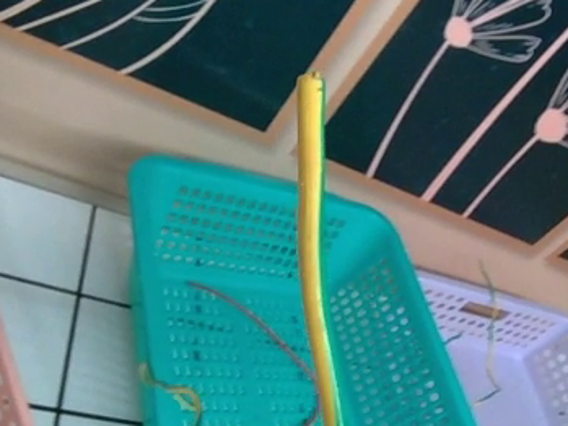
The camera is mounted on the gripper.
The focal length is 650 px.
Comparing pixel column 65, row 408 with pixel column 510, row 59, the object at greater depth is pixel column 510, row 59.
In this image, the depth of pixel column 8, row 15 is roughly 49.7 cm.
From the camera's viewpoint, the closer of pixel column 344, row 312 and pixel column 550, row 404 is pixel column 344, row 312.
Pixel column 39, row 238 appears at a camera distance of 53.4 cm.
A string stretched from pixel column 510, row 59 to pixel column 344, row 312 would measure 27.3 cm.
